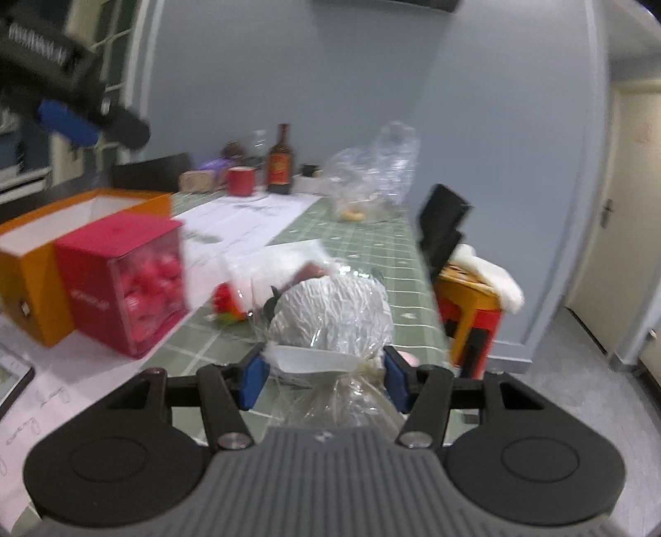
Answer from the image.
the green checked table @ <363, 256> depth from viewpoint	604mm
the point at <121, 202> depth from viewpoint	475mm
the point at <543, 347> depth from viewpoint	1621mm
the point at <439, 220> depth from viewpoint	756mm
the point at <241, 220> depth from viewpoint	729mm
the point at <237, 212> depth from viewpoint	782mm
